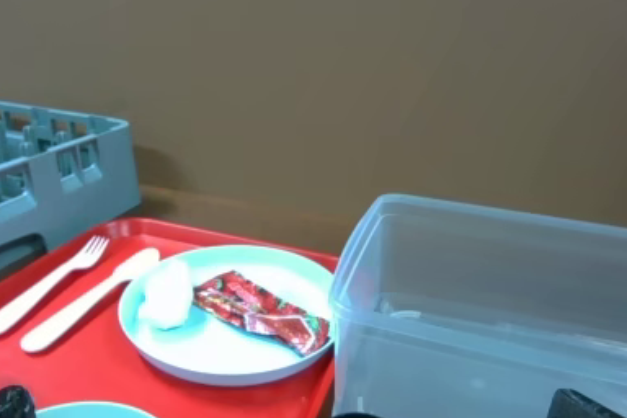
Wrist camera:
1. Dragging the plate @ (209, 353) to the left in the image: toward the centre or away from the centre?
away from the centre
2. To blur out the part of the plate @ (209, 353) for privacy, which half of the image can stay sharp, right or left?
right
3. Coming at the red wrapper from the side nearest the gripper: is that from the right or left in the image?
right
